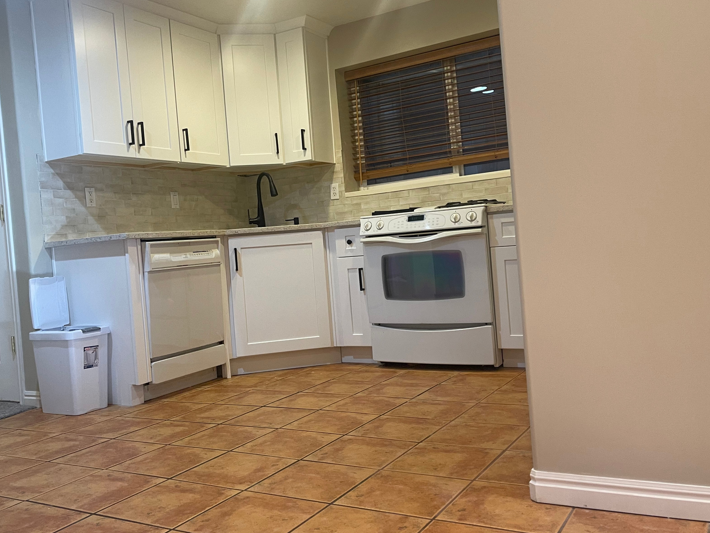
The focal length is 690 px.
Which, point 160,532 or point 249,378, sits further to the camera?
point 249,378

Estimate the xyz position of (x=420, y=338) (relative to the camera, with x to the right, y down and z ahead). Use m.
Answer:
(0.35, 0.39, 3.71)

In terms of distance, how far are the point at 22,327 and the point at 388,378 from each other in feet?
6.24

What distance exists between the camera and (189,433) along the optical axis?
2.71m

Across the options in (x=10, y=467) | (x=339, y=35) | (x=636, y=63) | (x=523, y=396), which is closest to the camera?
(x=636, y=63)

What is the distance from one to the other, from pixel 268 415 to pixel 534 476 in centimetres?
141

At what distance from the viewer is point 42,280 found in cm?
331

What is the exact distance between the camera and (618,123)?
163cm

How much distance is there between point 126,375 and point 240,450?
1.11m

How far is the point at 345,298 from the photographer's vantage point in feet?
13.2

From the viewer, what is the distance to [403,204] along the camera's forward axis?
14.4 ft

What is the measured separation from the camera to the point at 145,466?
90.4 inches

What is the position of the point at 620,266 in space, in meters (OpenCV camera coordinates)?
(0.63, 0.00, 1.65)

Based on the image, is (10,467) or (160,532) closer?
(160,532)

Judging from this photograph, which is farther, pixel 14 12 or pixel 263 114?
pixel 263 114

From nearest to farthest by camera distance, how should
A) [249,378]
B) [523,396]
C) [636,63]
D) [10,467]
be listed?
[636,63]
[10,467]
[523,396]
[249,378]

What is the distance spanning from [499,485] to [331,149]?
3008 mm

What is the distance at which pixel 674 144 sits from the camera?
5.20 ft

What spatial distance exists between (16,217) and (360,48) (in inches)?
93.4

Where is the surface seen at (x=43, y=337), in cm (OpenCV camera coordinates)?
(-148, 34, 321)

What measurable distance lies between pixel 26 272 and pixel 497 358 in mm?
2456

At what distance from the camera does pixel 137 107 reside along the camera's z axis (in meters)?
3.71

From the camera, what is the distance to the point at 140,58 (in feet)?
12.3
